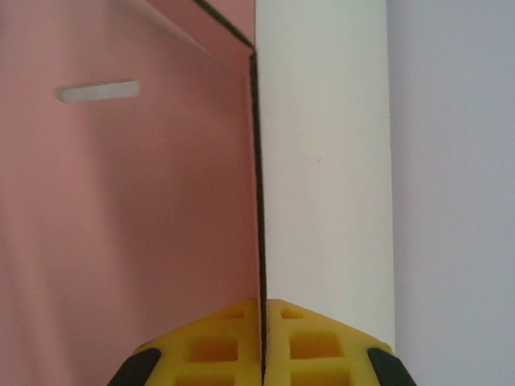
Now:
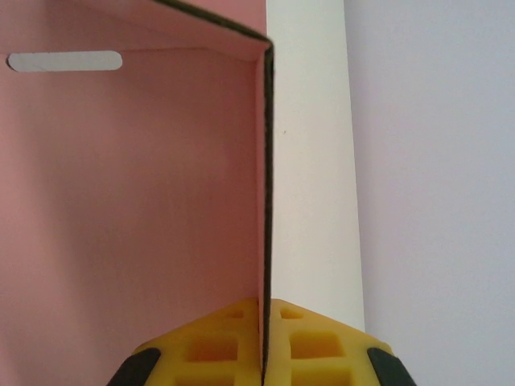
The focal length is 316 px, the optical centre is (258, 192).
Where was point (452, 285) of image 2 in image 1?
[497, 319]
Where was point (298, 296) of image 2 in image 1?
hidden
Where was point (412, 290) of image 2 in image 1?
[451, 318]
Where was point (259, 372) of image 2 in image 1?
on the gripper
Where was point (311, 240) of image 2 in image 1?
[345, 269]
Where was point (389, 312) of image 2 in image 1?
[424, 337]
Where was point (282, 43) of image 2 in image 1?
[323, 69]
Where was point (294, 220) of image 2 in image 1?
[329, 251]
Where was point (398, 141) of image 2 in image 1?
[443, 162]
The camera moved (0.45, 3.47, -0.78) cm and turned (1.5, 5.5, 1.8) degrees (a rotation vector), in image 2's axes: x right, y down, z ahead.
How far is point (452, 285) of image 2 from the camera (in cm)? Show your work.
Same point in image 1: (497, 319)
Lens distortion: small
With the camera's turn undone = (497, 319) rotated by (-1.5, -5.5, -1.8) degrees = (458, 313)
Parallax in y = 313 − 285 = 28 px
Pixels from centre = 313 − 192 = 121 px
Depth = (focal length × move down − pixels from centre × move ahead) / parallax = (316 × 3.47 − 121 × (-0.78)) / 28 = (1096.52 − (-94.38)) / 28 = 1190.9 / 28 = 42.5 cm
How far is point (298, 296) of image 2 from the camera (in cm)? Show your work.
Same point in image 1: hidden, so can't triangulate
Depth ≈ 32.3 cm
